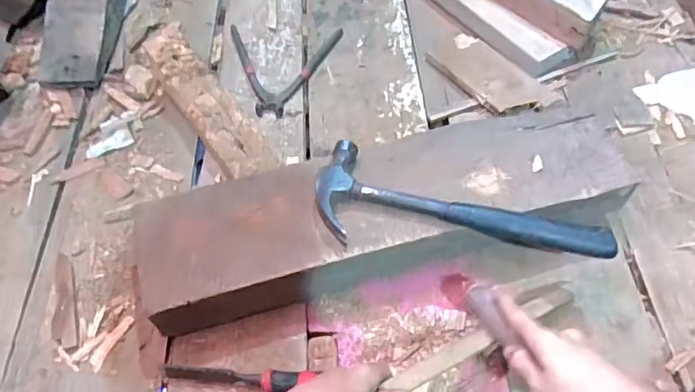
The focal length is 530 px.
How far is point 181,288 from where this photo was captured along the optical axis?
1.847ft

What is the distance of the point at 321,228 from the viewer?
601 millimetres

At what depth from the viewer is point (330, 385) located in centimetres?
41.1

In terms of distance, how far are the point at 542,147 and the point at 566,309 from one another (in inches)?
7.73

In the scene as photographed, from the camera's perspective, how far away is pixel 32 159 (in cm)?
78.8

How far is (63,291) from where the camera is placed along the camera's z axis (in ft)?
2.169

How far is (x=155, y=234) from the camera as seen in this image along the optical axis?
1.962 ft

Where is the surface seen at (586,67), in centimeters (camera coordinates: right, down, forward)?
(37.9, -20.4, 84.5)

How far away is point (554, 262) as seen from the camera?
2.219 feet

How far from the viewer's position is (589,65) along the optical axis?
2.802 ft

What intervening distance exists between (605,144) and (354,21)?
1.575 feet

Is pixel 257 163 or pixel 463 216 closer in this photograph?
pixel 463 216

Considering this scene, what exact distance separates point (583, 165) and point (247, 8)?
64.5 cm

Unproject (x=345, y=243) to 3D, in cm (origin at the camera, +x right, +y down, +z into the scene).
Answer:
(-0.2, 5.2, 58.1)

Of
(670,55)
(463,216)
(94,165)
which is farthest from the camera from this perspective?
(670,55)

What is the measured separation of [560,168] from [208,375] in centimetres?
46.9

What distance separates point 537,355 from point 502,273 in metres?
0.219

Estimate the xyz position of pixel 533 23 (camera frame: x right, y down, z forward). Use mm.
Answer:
(298, -276, 854)

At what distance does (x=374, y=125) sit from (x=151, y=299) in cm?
39.8

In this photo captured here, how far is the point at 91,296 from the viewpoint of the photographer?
2.154ft

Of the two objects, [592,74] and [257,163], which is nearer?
[257,163]

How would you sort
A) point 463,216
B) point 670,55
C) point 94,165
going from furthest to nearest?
point 670,55, point 94,165, point 463,216

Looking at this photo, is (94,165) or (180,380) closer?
(180,380)
